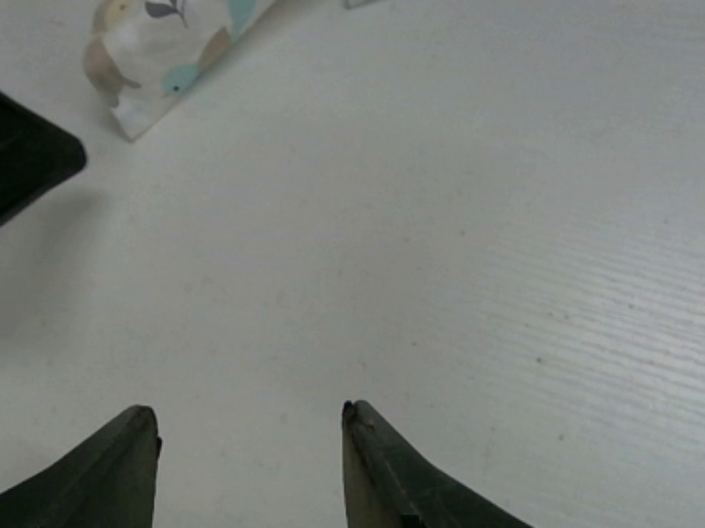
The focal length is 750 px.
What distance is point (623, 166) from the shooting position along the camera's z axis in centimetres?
28.3

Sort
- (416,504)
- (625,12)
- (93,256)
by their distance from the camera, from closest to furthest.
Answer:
(416,504)
(625,12)
(93,256)

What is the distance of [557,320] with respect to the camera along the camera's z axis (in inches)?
10.70

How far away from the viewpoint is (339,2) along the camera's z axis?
33.2cm

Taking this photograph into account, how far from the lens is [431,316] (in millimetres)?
282

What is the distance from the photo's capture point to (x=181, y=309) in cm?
30.6

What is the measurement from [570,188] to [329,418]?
12.3 centimetres

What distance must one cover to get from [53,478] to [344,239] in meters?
0.209

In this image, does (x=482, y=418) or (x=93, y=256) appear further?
(x=93, y=256)

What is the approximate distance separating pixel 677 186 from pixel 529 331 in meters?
0.072

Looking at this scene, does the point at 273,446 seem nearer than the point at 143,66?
Yes

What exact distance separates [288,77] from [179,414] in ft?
0.494

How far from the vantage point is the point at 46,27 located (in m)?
0.369

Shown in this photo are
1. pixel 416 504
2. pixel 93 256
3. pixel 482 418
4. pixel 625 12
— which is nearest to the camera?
pixel 416 504

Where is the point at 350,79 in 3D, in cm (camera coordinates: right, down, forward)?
(-0.1, -7.7, 31.9)

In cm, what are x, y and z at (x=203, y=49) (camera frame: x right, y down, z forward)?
(-6.4, -9.1, 32.1)

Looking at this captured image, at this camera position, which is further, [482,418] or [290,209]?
[290,209]

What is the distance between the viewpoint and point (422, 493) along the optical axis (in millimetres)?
95

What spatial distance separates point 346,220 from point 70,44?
175mm

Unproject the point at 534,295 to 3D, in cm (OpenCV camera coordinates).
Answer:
(6.5, 1.2, 27.6)

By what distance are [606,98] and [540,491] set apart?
14.6 centimetres

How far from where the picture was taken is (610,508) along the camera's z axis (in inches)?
9.85

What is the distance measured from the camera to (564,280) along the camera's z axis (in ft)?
0.903
